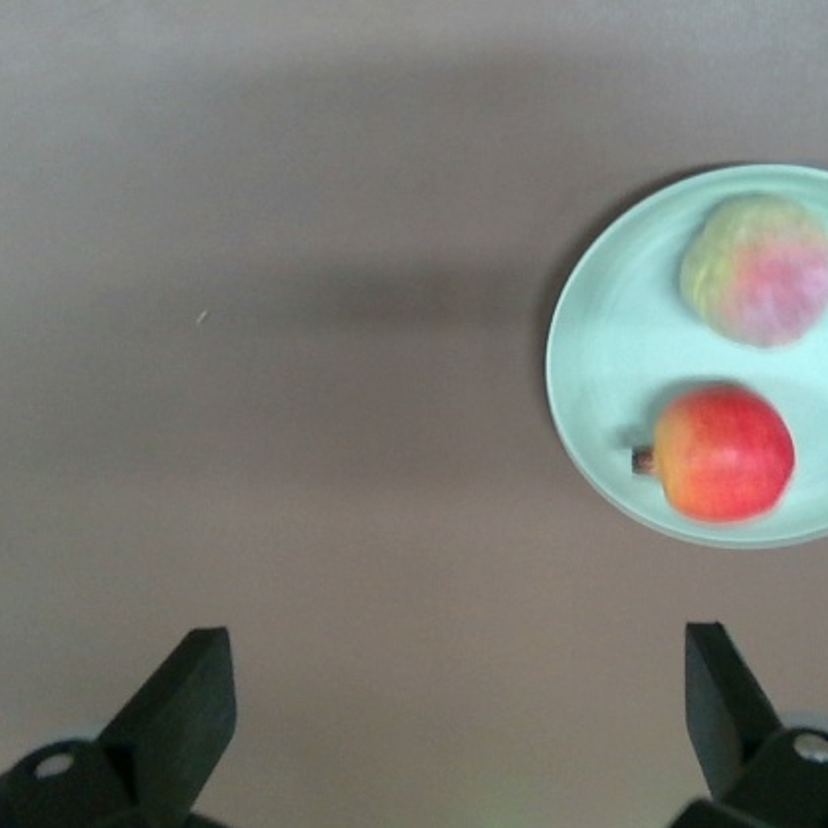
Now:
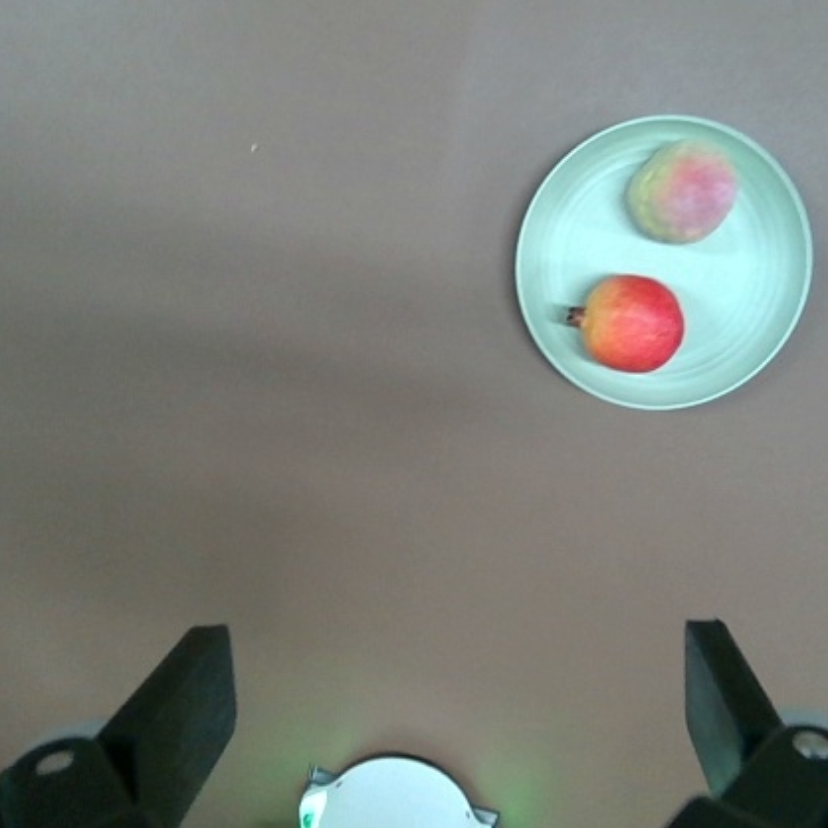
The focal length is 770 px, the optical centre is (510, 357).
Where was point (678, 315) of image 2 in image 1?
[783, 443]
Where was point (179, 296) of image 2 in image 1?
[179, 488]
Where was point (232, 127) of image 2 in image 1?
[169, 296]
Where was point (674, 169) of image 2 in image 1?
[737, 264]
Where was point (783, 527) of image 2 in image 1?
out of view
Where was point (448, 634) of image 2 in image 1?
[577, 779]
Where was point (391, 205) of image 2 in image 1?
[379, 347]
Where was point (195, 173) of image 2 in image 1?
[148, 356]
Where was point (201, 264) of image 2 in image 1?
[190, 452]
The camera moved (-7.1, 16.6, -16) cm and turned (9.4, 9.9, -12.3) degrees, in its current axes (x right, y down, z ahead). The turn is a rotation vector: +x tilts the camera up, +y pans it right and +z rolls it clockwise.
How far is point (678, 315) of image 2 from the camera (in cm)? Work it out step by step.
In image 1: (783, 443)
Lens distortion: small
With the camera's turn undone = (783, 443) rotated by (-9.4, -9.9, 12.3) degrees = (611, 610)
Disparity in y = 610 - 315 = 295 px
Pixels from centre = 610 - 357 = 253 px
Depth = (focal length · move down - pixels from centre · move ahead) / disparity = (770 · 16.6 - 253 · (-16)) / 295 = (12782 - (-4048)) / 295 = 16830 / 295 = 57.1 cm
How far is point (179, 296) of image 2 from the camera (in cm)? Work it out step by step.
In image 1: (179, 488)
Lens distortion: small
With the camera's turn undone = (179, 488) rotated by (-9.4, -9.9, 12.3) degrees = (-48, 542)
Disparity in y = 542 - 296 = 246 px
Pixels from centre = 542 - 357 = 185 px
Depth = (focal length · move down - pixels from centre · move ahead) / disparity = (770 · 16.6 - 185 · (-16)) / 246 = (12782 - (-2960)) / 246 = 15742 / 246 = 64.0 cm
